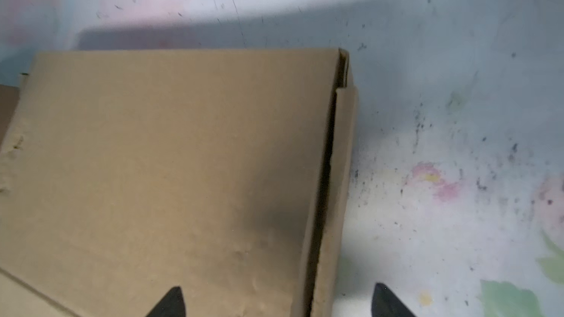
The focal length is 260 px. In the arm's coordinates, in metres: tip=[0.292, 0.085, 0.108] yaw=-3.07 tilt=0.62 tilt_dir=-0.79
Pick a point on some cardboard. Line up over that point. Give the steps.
Cardboard: pixel (171, 174)
Spot straight below the gripper: (290, 275)
Gap right in the picture ~ -0.074 m
Gap up in the picture ~ 0.038 m
Picture right, in the arm's axes = (cos(yaw), sin(yaw)) = (cos(-3.07), sin(-3.07)) = (-0.997, -0.072)
Picture up, in the arm's axes = (-sin(yaw), cos(yaw)) = (0.072, -0.997)
Move = gap right * picture right + gap up * picture up = -0.074 * (-0.997, -0.072) + 0.038 * (0.072, -0.997) = (0.077, -0.033) m
Goal = tip + move = (0.292, 0.085) + (0.077, -0.033) = (0.369, 0.052) m
Length of the move = sqrt(0.077**2 + (-0.033)**2) = 0.084 m
Lined up already (within 0.02 m)? 0.084 >= 0.02, so no
